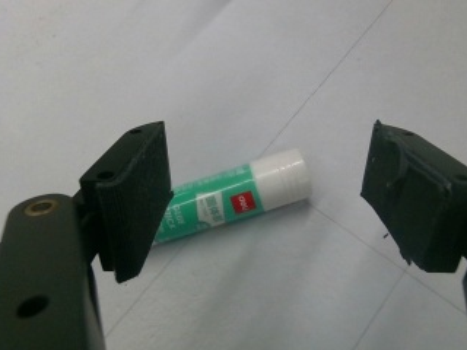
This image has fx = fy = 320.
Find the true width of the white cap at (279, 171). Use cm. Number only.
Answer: 2.5
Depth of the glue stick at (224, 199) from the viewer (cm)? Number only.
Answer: 15.3
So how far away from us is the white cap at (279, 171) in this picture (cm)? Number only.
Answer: 15.4
